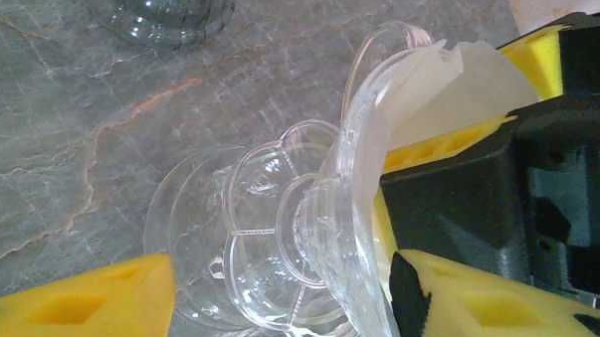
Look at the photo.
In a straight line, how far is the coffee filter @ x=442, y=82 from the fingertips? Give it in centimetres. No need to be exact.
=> 7
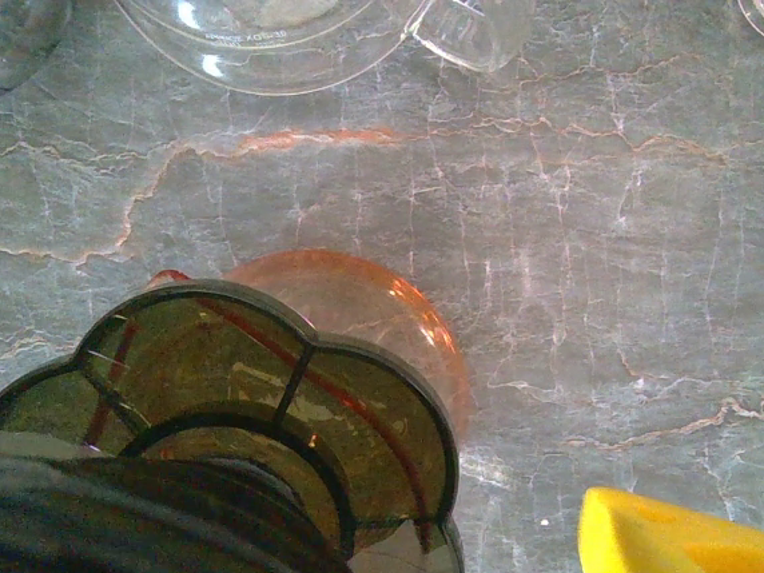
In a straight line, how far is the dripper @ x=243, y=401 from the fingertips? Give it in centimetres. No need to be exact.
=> 4
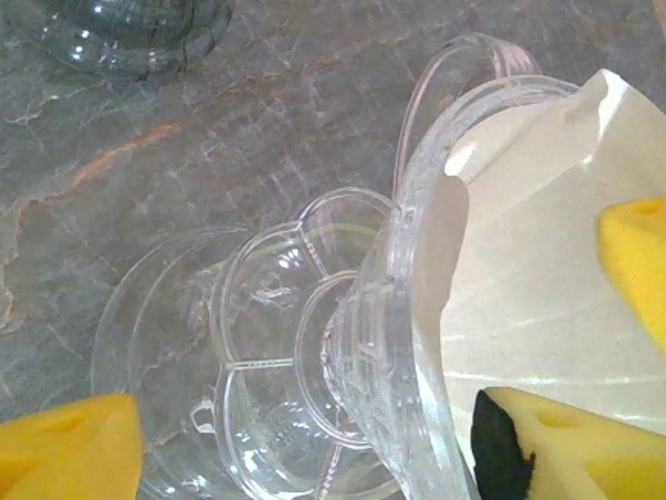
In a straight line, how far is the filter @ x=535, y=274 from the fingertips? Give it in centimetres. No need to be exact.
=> 8
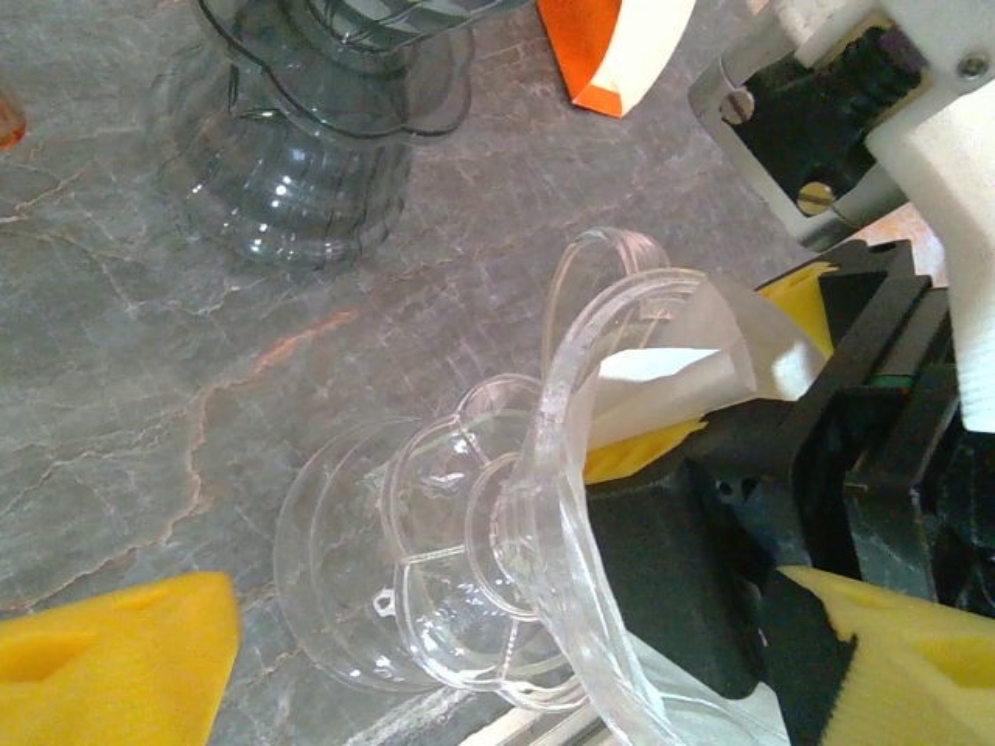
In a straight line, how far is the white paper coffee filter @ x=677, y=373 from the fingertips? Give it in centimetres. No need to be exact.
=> 7
